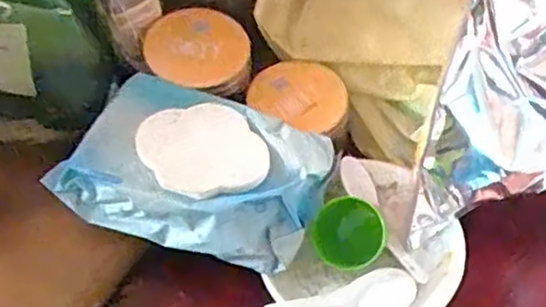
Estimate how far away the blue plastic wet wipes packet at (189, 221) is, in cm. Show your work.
Endpoints: (52, 167), (300, 249)
Real size ≈ 19.5 cm
Apparent size = √((300 − 52)² + (249 − 167)²) = 261 px
Focal length ≈ 650 px
Depth = focal length × real size / apparent size = 650 × 19.5 / 261 = 48.6 cm
